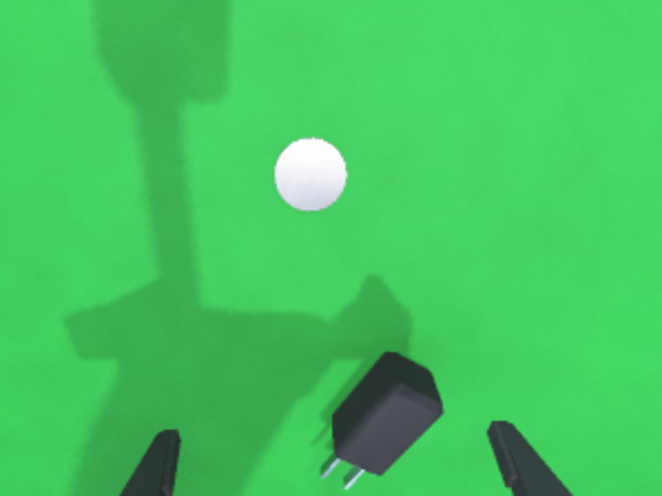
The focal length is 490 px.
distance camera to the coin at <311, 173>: 179 mm
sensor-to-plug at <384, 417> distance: 188 mm
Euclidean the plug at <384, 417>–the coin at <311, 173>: 97 mm
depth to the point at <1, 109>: 168 mm
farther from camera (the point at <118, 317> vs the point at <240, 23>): the point at <118, 317>
